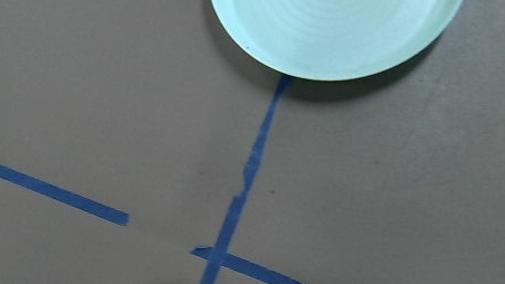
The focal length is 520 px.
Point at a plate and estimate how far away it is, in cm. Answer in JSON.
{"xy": [323, 15], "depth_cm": 38.0}
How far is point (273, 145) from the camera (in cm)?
37.3
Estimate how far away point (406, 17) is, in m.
0.369
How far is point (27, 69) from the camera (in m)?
0.416
